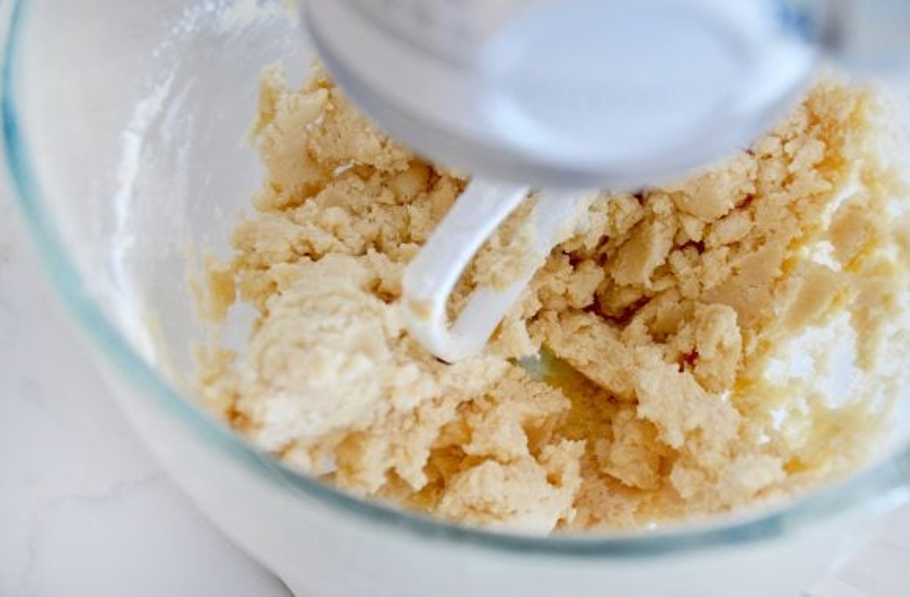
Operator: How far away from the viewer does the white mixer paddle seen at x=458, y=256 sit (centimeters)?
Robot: approx. 75.2 cm
